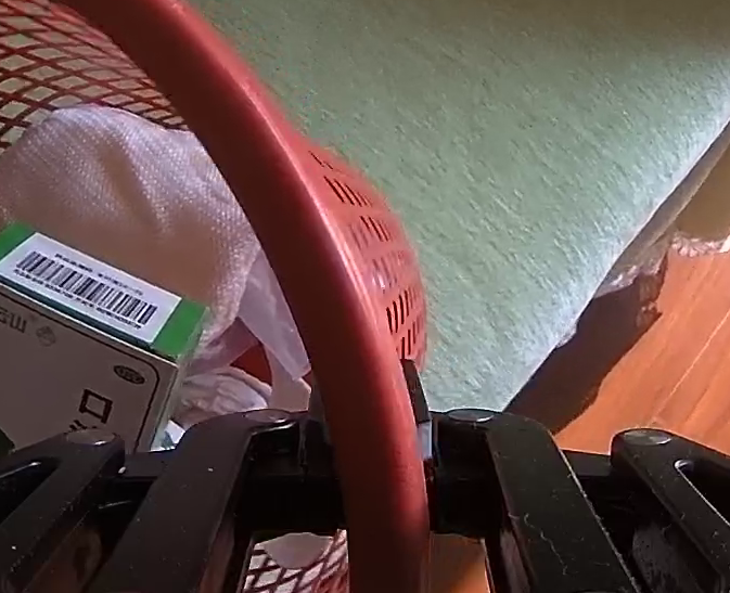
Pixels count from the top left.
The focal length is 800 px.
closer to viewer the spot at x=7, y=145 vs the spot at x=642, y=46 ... the spot at x=7, y=145
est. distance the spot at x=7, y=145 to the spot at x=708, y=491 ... 18.4cm
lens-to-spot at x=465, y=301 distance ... 33.7cm
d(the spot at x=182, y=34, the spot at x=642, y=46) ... 32.7cm
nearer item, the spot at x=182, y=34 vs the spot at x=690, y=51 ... the spot at x=182, y=34
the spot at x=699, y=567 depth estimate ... 6.7cm
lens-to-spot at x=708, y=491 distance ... 8.0cm
